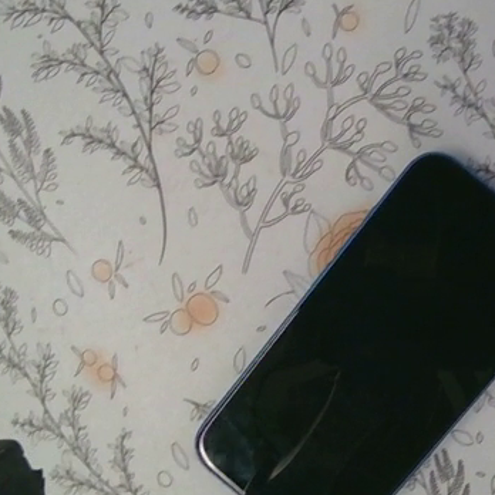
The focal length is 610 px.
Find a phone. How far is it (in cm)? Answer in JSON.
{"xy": [444, 282], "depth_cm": 21.6}
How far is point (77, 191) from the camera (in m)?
0.236
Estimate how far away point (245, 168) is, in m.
0.230
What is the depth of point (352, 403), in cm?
22.2
